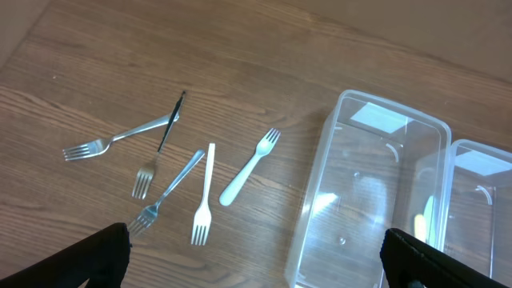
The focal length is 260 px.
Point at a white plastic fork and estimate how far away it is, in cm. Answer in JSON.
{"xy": [203, 214], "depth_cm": 42.4}
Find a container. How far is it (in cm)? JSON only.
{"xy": [376, 191], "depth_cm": 46.7}
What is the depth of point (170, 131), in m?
0.46
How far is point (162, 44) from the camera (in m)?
0.51
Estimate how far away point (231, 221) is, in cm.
42.8
